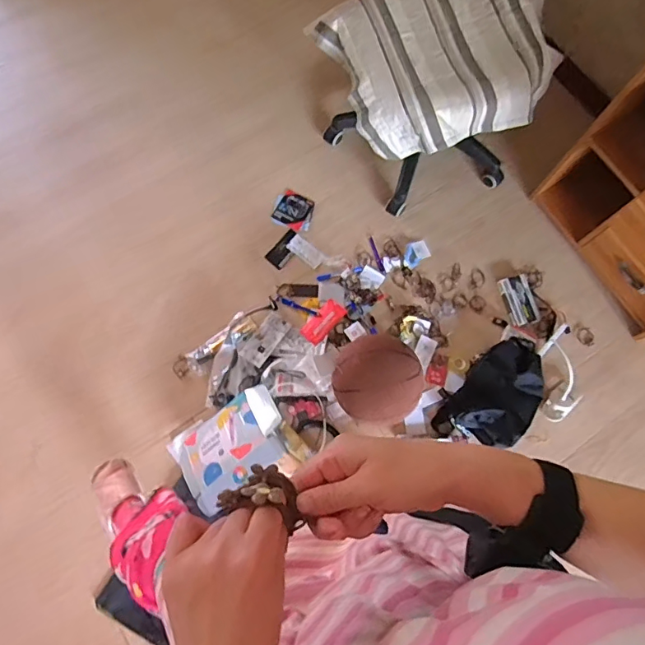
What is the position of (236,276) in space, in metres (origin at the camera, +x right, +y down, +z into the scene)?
(-0.252, -0.136, 1.452)

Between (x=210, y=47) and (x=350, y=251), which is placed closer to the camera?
(x=350, y=251)

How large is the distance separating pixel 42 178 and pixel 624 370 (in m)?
1.861

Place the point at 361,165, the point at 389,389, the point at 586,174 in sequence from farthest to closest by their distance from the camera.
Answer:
the point at 361,165 → the point at 586,174 → the point at 389,389

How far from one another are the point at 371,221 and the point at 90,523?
1.133 metres

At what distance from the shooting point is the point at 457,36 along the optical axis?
1.247m

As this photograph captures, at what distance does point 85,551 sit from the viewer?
1271 millimetres

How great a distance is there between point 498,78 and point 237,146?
79.7 centimetres

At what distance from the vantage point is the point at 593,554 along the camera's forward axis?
0.341 meters

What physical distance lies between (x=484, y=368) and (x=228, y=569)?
3.744ft

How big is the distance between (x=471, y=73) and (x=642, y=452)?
3.405 feet

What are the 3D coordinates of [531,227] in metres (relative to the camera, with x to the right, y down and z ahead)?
(0.640, -0.290, 1.515)

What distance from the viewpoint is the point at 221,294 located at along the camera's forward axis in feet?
4.691

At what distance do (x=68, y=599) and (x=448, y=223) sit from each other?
1.442 m

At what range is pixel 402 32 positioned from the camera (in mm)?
1234

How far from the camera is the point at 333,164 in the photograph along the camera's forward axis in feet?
5.040

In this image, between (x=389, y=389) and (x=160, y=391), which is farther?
(x=160, y=391)

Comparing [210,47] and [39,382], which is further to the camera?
[210,47]

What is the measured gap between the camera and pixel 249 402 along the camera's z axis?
122.3cm

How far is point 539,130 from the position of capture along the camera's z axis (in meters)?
1.759

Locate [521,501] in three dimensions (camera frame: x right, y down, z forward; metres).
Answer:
(0.138, 0.124, 0.344)

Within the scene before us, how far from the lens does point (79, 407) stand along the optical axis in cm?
137.0

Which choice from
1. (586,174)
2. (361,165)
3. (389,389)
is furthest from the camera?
(361,165)
